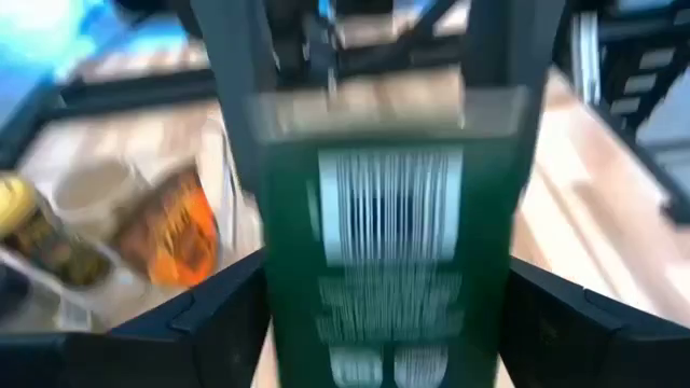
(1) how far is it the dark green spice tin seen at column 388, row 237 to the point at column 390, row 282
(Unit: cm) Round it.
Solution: 1
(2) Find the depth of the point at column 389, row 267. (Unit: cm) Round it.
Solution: 8
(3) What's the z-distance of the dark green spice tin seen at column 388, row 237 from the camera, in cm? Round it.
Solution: 7
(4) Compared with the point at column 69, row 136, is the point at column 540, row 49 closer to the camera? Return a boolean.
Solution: True
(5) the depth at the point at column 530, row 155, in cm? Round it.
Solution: 8
